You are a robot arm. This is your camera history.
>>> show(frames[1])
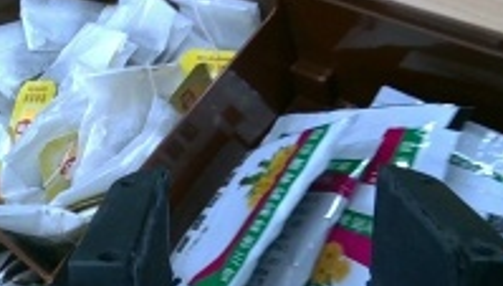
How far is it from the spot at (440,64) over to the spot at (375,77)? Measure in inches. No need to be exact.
1 inch
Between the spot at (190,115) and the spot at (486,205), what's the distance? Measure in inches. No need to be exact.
4 inches
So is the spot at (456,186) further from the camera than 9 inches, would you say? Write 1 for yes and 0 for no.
0
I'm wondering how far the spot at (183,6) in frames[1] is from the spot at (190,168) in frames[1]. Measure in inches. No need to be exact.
3 inches
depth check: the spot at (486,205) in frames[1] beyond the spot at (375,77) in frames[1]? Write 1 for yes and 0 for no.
0
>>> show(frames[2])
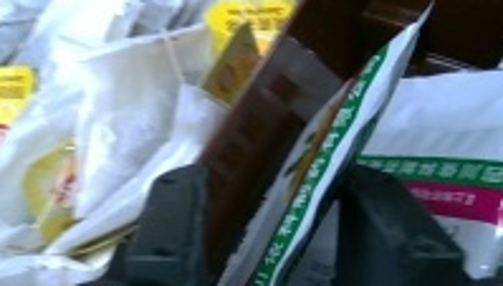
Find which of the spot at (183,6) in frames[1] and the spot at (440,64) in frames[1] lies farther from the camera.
the spot at (183,6) in frames[1]
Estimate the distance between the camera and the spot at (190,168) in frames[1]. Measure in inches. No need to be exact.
8 inches
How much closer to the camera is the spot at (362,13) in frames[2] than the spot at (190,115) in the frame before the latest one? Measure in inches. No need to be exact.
1 inch
